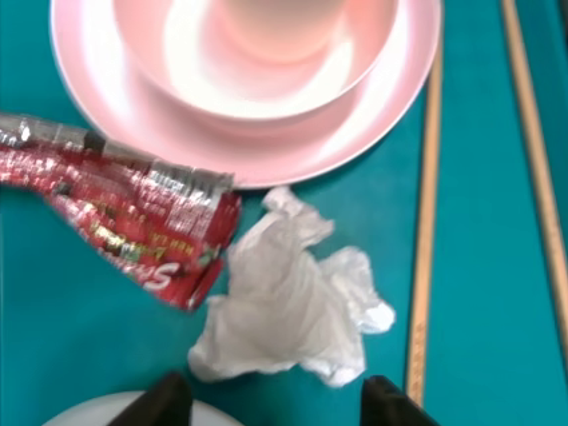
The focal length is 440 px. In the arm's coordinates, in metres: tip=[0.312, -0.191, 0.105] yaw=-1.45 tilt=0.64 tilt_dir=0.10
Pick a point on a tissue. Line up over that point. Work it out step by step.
Tissue: at (296, 313)
Going straight down, the gripper lands at: (272, 368)
Offset right in the image ≈ 0.008 m
Offset up in the image ≈ 0.019 m
Image right, in the arm's axes = (cos(yaw), sin(yaw)) = (cos(-1.45), sin(-1.45)) = (0.121, -0.993)
Image up, in the arm's axes = (-sin(yaw), cos(yaw)) = (0.993, 0.121)
Move = offset right × image right + offset up × image up = 0.008 × (0.121, -0.993) + 0.019 × (0.993, 0.121) = (0.020, -0.006) m
Target = tip + move = (0.312, -0.191) + (0.020, -0.006) = (0.332, -0.197) m
Length of the move = √(0.020² + (-0.006)²) = 0.021 m
Lined up before the move (within 0.02 m)? 0.021 ≥ 0.02, so no
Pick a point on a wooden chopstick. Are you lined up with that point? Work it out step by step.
Wooden chopstick: at (541, 182)
Going straight down, the gripper lands at: (272, 368)
Offset right in the image ≈ 0.132 m
Offset up in the image ≈ 0.086 m
Image right, in the arm's axes = (cos(yaw), sin(yaw)) = (cos(-1.45), sin(-1.45)) = (0.121, -0.993)
Image up, in the arm's axes = (-sin(yaw), cos(yaw)) = (0.993, 0.121)
Move = offset right × image right + offset up × image up = 0.132 × (0.121, -0.993) + 0.086 × (0.993, 0.121) = (0.101, -0.121) m
Target = tip + move = (0.312, -0.191) + (0.101, -0.121) = (0.413, -0.312) m
Length of the move = √(0.101² + (-0.121)²) = 0.158 m
Lined up (within 0.02 m)? 0.158 ≥ 0.02, so no
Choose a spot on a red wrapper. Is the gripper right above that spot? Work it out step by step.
Red wrapper: at (153, 211)
Going straight down, the gripper lands at: (272, 368)
Offset right in the image ≈ -0.053 m
Offset up in the image ≈ 0.063 m
Image right, in the arm's axes = (cos(yaw), sin(yaw)) = (cos(-1.45), sin(-1.45)) = (0.121, -0.993)
Image up, in the arm's axes = (-sin(yaw), cos(yaw)) = (0.993, 0.121)
Move = offset right × image right + offset up × image up = -0.053 × (0.121, -0.993) + 0.063 × (0.993, 0.121) = (0.056, 0.060) m
Target = tip + move = (0.312, -0.191) + (0.056, 0.060) = (0.368, -0.131) m
Length of the move = √(0.056² + 0.060²) = 0.082 m
Lined up (within 0.02 m)? 0.082 ≥ 0.02, so no
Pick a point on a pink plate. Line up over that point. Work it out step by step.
Pink plate: at (286, 154)
Going straight down, the gripper lands at: (272, 368)
Offset right in the image ≈ 0.005 m
Offset up in the image ≈ 0.092 m
Image right, in the arm's axes = (cos(yaw), sin(yaw)) = (cos(-1.45), sin(-1.45)) = (0.121, -0.993)
Image up, in the arm's axes = (-sin(yaw), cos(yaw)) = (0.993, 0.121)
Move = offset right × image right + offset up × image up = 0.005 × (0.121, -0.993) + 0.092 × (0.993, 0.121) = (0.092, 0.006) m
Target = tip + move = (0.312, -0.191) + (0.092, 0.006) = (0.404, -0.185) m
Length of the move = √(0.092² + 0.006²) = 0.092 m
Lined up before the move (within 0.02 m)? 0.092 ≥ 0.02, so no
